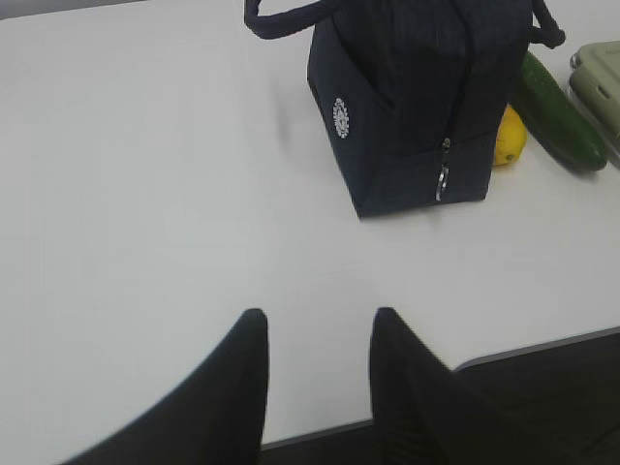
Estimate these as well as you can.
Right or left: which way to slide the gripper toward the bag at pixel (417, 97)? Return JSON.
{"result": "right"}
What's the z-distance of the bag at pixel (417, 97) from the camera? Use inches. Return JSON.
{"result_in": 13.3}
To point directly at the bag at pixel (417, 97), which way does the arm need to shift in the wrist camera view, upward or downward? Return JSON.
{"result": "up"}
